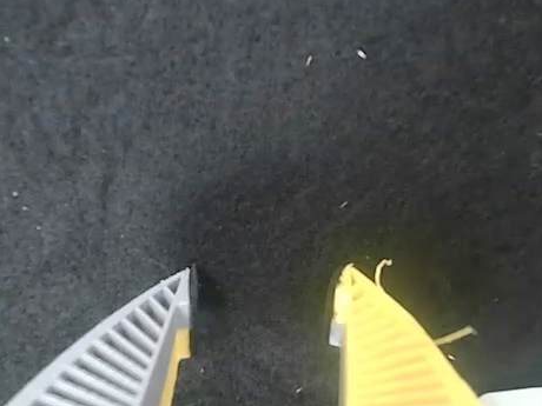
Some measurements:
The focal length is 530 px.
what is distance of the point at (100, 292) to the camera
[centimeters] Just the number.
11.9
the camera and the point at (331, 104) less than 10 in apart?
yes
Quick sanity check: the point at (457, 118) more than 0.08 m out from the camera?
yes
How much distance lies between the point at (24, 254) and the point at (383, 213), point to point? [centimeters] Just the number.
7.9
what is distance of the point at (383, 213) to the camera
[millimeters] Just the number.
119
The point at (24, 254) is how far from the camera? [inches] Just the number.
4.5
